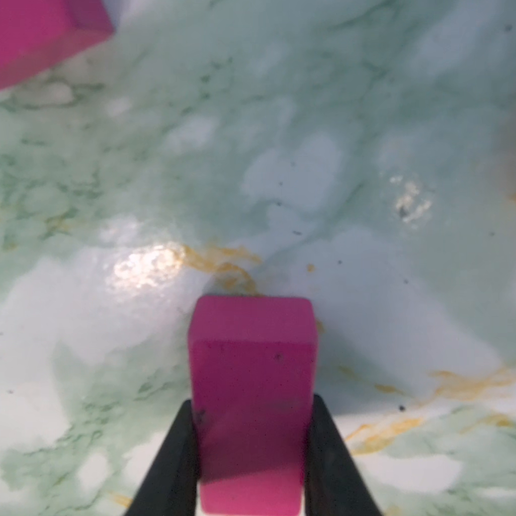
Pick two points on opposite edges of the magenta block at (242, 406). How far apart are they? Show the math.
Actual span ~ 2.8 cm
Endpoints: (193, 405), (311, 408)
Apparent span = sqrt((311 - 193)**2 + (408 - 405)**2) = 118 px
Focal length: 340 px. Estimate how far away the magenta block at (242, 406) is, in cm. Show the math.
Distance = focal length * actual span / apparent span = 340 * 2.8 / 118 = 8.1 cm
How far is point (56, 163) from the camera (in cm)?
7.7
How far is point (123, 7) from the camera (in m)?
0.065
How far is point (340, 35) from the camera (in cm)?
6.4
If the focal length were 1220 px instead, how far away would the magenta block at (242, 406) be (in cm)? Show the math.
Distance = focal length * actual span / apparent span = 1220 * 2.8 / 118 = 28.9 cm
